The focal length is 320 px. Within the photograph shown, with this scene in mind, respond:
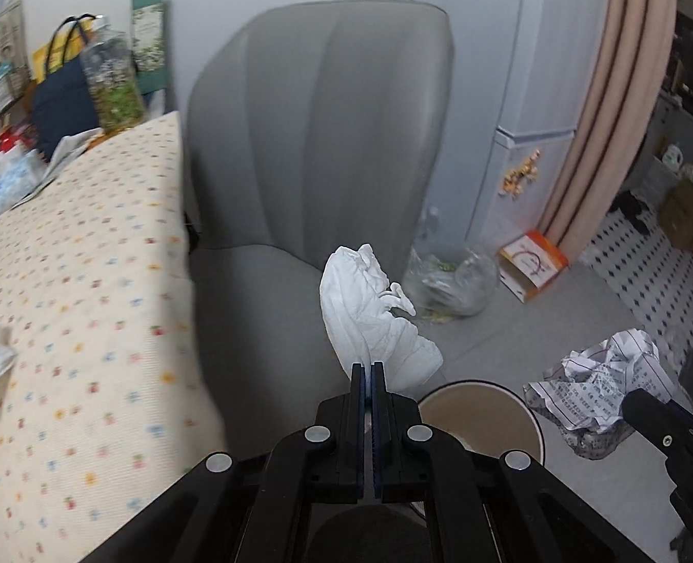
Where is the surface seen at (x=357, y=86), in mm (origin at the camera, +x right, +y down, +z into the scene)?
(11, -249, 348)

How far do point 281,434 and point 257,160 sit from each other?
0.441 meters

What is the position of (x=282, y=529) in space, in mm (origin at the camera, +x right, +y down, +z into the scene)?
(-13, 46, 45)

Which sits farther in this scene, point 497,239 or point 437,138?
point 497,239

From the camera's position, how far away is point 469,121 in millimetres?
755

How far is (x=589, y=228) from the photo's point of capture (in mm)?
923

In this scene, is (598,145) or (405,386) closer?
(405,386)

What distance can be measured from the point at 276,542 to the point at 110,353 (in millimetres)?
166

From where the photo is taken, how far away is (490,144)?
0.732 metres

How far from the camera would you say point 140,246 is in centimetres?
20.5

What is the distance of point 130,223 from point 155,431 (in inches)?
7.31

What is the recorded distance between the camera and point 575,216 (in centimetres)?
96.6

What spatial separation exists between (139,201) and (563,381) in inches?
13.95

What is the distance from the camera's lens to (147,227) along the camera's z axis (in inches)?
8.71

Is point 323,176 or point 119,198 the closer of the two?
point 119,198

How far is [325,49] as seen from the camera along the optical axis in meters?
0.372

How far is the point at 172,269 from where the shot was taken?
20.9 centimetres
